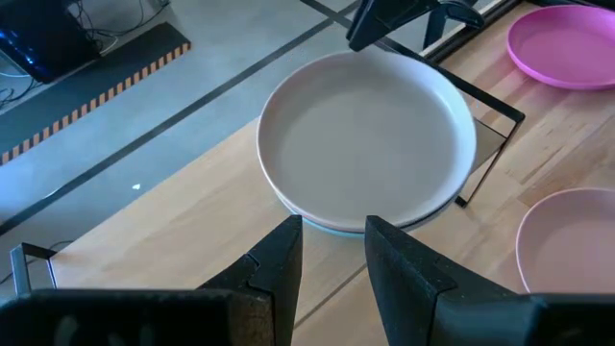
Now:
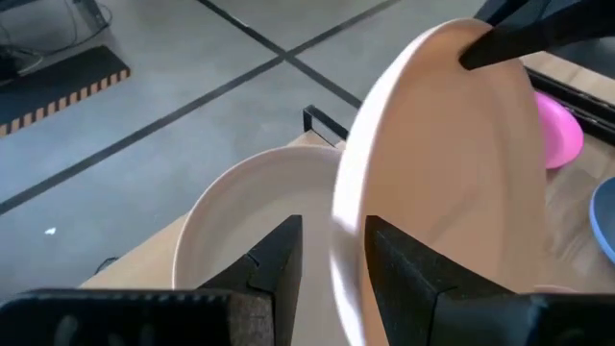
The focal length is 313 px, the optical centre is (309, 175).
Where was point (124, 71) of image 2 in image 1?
[185, 44]
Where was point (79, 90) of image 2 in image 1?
[149, 65]
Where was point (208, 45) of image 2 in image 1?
[259, 13]
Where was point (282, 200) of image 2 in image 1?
[335, 95]
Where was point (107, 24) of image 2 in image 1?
[168, 2]
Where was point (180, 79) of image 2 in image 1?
[235, 48]
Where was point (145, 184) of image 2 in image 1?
[209, 145]
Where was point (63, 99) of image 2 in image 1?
[137, 73]
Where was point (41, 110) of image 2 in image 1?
[120, 84]
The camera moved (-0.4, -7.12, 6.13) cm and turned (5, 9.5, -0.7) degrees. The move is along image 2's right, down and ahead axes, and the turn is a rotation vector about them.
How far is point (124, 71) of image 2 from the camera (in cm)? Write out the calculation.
In image 1: (185, 44)
Lens distortion: small
Without the rotation = (185, 44) rotated by (-5, -9.5, 0.7) degrees = (127, 64)
Parallax in y = 64 − 71 = -7 px, too small to triangulate
Estimated depth ≈ 203.9 cm
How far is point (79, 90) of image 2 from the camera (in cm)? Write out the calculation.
In image 1: (149, 65)
Lens distortion: small
Without the rotation = (149, 65) rotated by (-5, -9.5, 0.7) degrees = (84, 83)
Parallax in y = 83 − 90 = -7 px, too small to triangulate
Estimated depth ≈ 193.0 cm
